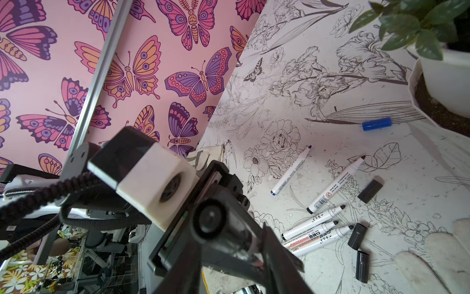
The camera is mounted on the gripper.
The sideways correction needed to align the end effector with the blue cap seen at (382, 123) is nine inches right.
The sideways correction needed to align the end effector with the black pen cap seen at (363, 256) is seven inches right.
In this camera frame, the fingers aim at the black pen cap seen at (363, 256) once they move down.
